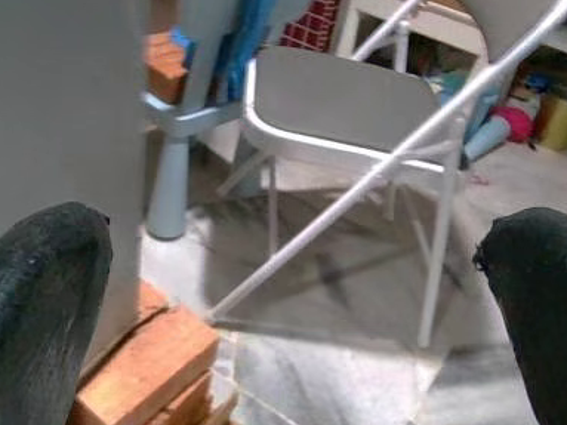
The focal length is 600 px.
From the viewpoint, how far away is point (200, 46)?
107.9cm

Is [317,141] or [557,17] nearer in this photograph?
[557,17]

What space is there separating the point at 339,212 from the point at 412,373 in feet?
1.215

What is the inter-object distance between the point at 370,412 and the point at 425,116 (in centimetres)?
52.5

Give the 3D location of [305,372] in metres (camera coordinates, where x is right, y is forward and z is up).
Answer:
(0.039, 1.086, -0.286)

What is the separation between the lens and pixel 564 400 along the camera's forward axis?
3.23 inches

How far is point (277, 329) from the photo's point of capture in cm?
115.0

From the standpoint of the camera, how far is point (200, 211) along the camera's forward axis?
4.552 feet

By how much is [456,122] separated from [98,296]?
0.855 meters

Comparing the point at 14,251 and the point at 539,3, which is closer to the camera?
the point at 14,251

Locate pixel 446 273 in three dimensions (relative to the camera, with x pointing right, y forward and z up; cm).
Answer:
(36.8, 138.1, -13.7)

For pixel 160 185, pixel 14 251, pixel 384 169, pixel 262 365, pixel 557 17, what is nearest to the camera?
pixel 14 251

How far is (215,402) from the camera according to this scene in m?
0.999

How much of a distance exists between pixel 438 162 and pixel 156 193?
58.7 centimetres

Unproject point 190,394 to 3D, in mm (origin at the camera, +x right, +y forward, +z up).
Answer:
(-135, 870, -264)

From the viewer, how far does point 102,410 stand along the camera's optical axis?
742mm

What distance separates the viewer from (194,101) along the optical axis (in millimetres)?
1163

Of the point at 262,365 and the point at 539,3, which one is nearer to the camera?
the point at 539,3

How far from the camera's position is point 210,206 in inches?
55.29

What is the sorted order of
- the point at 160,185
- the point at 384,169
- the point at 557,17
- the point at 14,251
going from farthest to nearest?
the point at 160,185
the point at 384,169
the point at 557,17
the point at 14,251

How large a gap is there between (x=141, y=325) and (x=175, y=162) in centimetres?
43.3

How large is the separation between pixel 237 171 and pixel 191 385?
0.659m

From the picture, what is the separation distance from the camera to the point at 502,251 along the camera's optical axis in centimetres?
9.9
